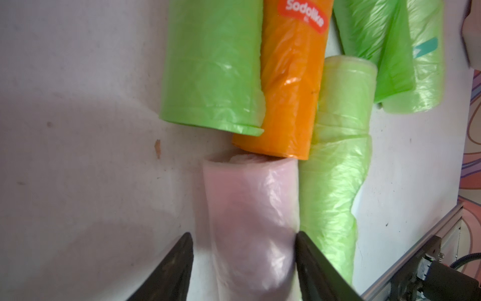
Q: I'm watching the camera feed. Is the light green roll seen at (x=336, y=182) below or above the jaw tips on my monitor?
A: Above
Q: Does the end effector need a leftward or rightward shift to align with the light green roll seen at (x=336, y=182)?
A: Right
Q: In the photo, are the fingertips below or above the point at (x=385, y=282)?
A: Above
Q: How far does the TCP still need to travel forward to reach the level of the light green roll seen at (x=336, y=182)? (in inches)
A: 0.7 in
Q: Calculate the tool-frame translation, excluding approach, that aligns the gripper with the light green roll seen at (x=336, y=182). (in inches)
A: Right 2.2 in and up 1.0 in
